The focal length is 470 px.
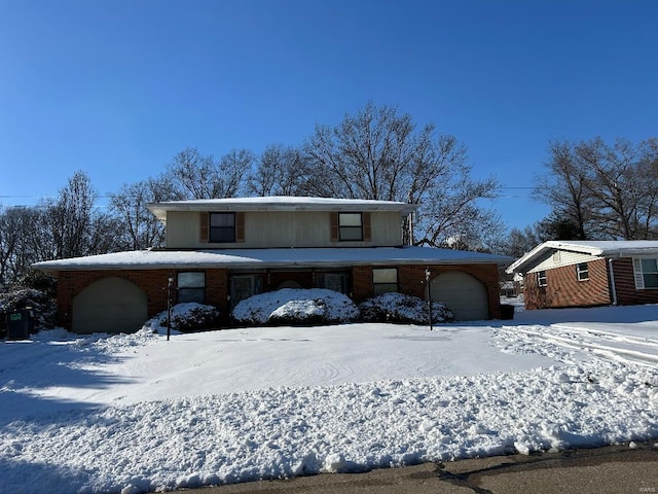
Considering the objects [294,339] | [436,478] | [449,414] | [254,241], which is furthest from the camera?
[254,241]

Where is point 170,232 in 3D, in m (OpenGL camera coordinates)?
(-6.59, 0.62, -19.66)

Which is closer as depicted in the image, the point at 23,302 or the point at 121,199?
the point at 23,302

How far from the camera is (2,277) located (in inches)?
1780

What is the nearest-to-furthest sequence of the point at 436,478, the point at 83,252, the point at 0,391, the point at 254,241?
the point at 436,478 < the point at 0,391 < the point at 254,241 < the point at 83,252

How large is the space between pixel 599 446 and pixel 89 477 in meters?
4.91

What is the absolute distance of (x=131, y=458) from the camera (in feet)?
15.2

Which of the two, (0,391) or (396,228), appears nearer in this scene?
(0,391)

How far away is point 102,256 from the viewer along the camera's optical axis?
1833 centimetres

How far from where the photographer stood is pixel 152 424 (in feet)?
18.1

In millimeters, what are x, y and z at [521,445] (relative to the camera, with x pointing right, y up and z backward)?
(1916, -1967, -4707)

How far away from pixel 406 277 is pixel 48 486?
1540cm

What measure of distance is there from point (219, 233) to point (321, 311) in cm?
668

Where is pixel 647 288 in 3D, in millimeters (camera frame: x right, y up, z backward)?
(14417, -1887, -21453)

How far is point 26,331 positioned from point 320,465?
45.5 ft

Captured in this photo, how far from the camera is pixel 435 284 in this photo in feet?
62.0

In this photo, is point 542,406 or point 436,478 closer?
point 436,478

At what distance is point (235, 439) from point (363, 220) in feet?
53.8

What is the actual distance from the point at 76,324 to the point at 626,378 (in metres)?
17.0

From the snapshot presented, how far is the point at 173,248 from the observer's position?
19516 mm

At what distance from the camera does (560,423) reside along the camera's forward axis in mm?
5211

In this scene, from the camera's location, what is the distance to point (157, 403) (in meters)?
6.27

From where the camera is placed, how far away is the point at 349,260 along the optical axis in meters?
18.0
